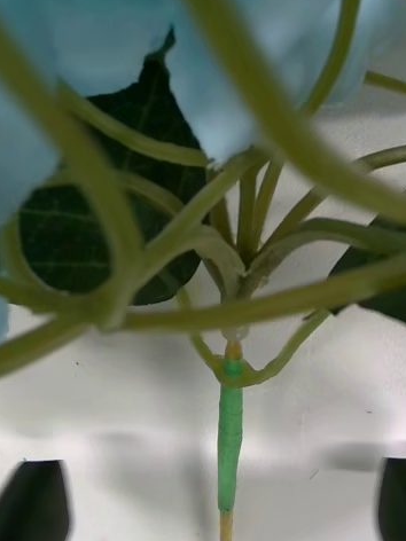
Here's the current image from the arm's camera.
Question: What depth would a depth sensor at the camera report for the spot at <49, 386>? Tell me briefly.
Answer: Roughly 112 millimeters.

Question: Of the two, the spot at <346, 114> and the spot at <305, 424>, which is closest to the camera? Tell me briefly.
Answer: The spot at <346, 114>, it seems.

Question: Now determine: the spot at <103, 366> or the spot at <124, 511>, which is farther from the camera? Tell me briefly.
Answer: The spot at <124, 511> is deeper.

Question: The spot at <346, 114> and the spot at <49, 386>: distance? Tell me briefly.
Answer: Straight line: 91 millimeters.

